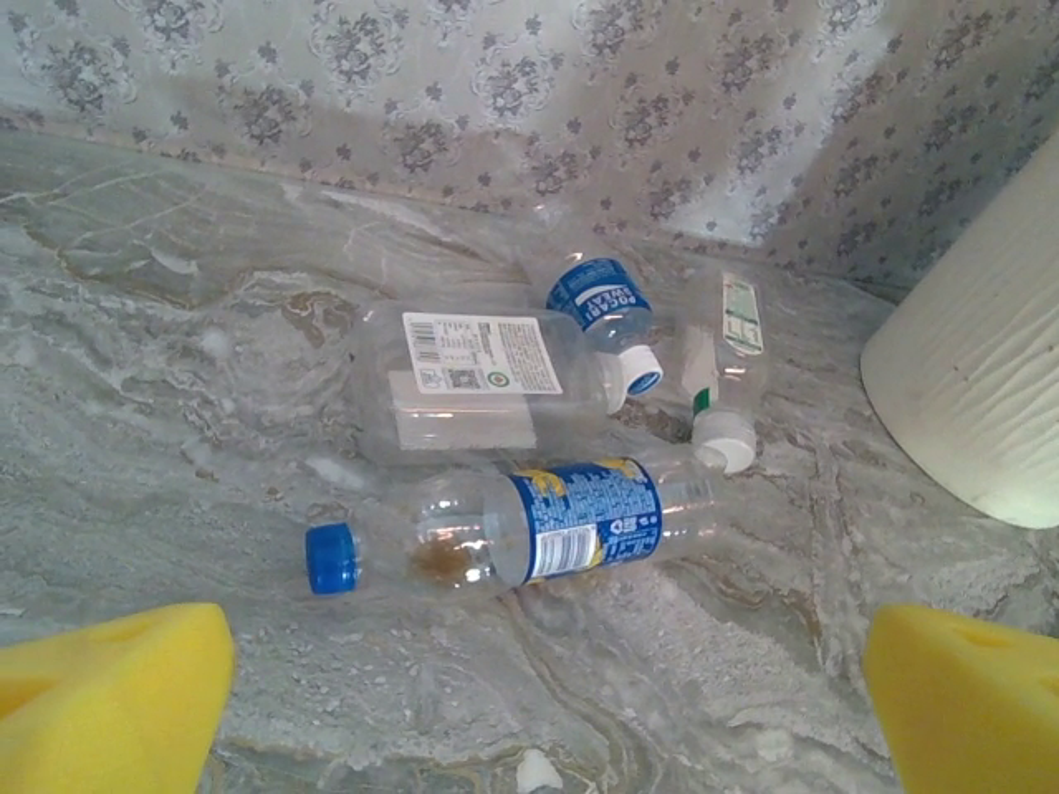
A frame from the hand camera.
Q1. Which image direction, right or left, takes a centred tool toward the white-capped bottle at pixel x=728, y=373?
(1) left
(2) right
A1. (2) right

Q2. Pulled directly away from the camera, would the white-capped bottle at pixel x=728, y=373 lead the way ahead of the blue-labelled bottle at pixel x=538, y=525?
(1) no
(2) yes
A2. (2) yes

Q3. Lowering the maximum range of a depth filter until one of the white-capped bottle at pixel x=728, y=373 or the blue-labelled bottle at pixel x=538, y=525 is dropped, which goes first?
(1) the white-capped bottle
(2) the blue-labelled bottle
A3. (1) the white-capped bottle

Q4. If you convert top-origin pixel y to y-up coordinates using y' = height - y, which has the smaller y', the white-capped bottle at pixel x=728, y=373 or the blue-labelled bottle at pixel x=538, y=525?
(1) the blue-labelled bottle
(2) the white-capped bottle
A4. (1) the blue-labelled bottle

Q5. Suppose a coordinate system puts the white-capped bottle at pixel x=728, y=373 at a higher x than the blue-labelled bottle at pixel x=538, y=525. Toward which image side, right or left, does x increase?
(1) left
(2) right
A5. (2) right

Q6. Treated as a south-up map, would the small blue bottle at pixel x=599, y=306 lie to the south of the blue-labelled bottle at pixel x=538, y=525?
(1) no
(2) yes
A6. (2) yes

